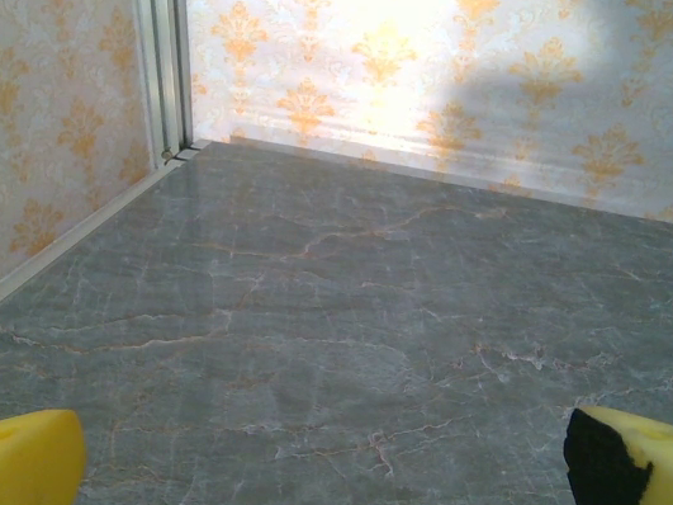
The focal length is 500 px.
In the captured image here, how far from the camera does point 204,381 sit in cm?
24.3

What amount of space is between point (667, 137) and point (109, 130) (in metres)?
0.497

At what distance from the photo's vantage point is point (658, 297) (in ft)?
1.121

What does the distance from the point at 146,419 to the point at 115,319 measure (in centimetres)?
7.5

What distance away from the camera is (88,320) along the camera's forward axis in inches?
10.64

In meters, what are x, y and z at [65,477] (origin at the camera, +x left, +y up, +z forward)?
(0.050, -0.042, 0.089)

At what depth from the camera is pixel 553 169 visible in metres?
0.477

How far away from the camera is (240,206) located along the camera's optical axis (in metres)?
0.394

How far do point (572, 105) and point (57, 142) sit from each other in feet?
1.440

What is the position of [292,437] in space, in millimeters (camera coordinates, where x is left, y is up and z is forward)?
(20, -83, 222)

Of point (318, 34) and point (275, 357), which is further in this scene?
point (318, 34)

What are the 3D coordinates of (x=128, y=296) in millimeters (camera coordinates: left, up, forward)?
(124, -26, 290)

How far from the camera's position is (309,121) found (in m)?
0.509

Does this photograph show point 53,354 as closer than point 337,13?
Yes

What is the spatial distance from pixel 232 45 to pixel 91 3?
0.134 metres

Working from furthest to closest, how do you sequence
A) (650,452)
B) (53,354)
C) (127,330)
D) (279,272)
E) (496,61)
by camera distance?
(496,61) > (279,272) > (127,330) > (53,354) > (650,452)

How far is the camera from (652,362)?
0.943ft

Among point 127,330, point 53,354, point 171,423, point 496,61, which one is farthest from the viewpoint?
point 496,61

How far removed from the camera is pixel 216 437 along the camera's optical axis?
218 millimetres

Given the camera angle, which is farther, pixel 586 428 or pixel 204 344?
pixel 204 344

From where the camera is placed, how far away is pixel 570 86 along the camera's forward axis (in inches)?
17.31

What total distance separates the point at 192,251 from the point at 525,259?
237mm

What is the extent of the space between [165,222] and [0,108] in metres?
0.135
